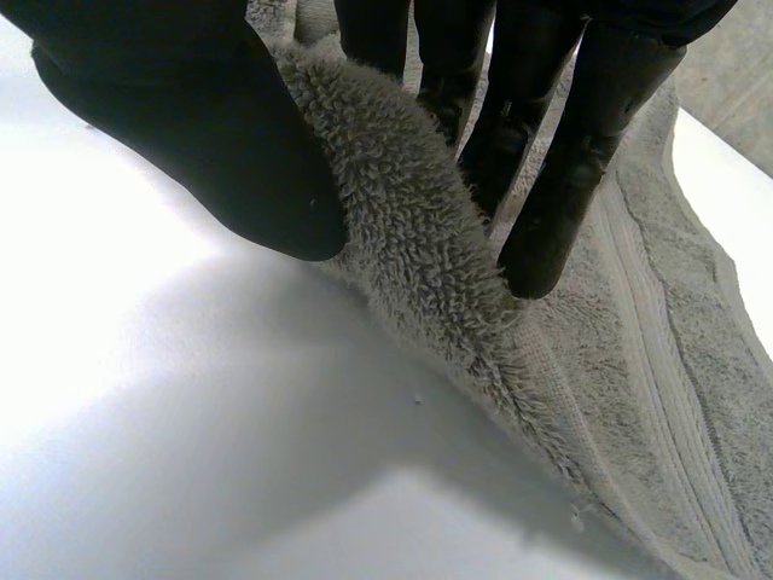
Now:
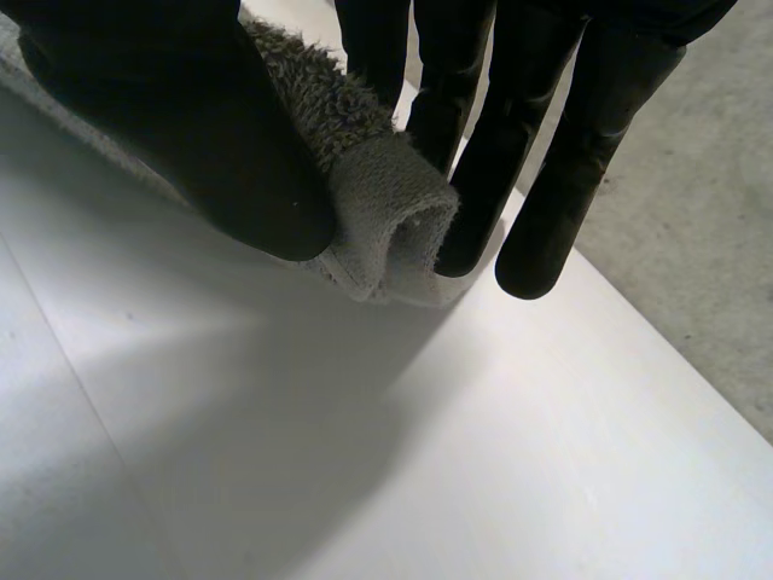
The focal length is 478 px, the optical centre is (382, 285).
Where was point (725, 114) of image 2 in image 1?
out of view
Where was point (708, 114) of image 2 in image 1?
out of view
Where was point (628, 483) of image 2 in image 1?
out of view
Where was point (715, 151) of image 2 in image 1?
out of view
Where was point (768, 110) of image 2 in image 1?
out of view
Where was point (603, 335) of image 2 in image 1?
out of view
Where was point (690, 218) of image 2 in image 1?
out of view
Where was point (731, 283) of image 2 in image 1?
out of view
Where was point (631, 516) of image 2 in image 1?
out of view
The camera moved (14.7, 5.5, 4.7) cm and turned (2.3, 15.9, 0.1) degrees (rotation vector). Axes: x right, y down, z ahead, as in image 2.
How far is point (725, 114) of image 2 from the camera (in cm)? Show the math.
In image 1: out of view, so can't triangulate
Depth ≈ 47.2 cm
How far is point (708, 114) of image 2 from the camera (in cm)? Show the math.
In image 1: out of view, so can't triangulate
Depth ≈ 48.0 cm
